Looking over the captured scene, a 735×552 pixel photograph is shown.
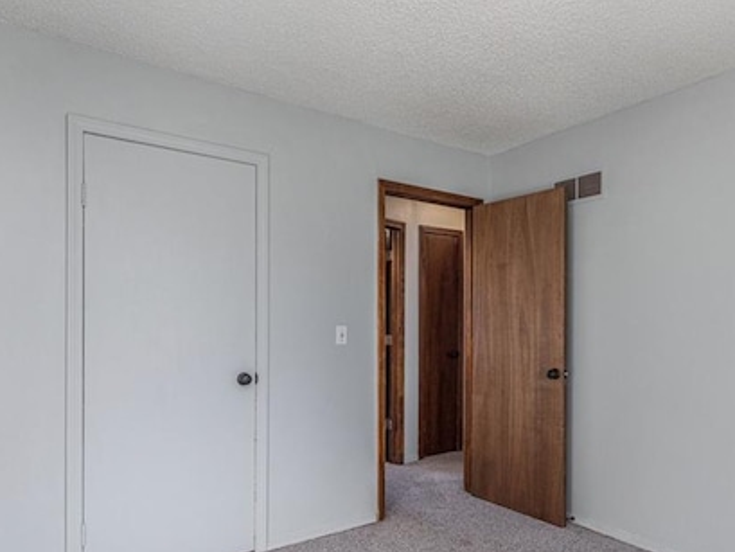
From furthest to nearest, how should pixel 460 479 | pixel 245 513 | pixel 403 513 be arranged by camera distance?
1. pixel 460 479
2. pixel 403 513
3. pixel 245 513

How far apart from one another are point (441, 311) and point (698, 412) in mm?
2699

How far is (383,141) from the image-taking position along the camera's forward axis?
11.9 feet

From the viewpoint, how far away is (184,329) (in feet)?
9.36

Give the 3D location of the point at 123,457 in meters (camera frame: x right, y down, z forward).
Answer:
(-1.09, 0.82, 2.67)

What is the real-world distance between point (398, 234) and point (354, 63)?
2.29m

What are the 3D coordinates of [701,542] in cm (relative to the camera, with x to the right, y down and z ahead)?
(164, 130, 261)

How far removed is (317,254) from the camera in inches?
130

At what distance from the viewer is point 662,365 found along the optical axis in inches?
113

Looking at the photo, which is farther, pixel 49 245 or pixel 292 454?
pixel 292 454

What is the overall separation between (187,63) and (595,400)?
2778 millimetres

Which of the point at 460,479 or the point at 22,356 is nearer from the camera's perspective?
the point at 22,356

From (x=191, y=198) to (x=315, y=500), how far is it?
5.74ft

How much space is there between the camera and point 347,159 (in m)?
3.47

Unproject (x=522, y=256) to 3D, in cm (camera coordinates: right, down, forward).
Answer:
(98, -12, 356)

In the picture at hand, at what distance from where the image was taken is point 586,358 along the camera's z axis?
10.8 feet

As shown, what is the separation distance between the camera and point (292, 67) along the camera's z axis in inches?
111

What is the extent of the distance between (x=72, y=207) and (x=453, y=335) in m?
3.44

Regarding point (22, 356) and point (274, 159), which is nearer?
point (22, 356)

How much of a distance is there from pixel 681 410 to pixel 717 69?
5.45ft

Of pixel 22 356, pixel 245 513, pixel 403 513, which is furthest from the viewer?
pixel 403 513

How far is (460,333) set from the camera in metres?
5.32

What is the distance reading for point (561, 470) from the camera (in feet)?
10.6
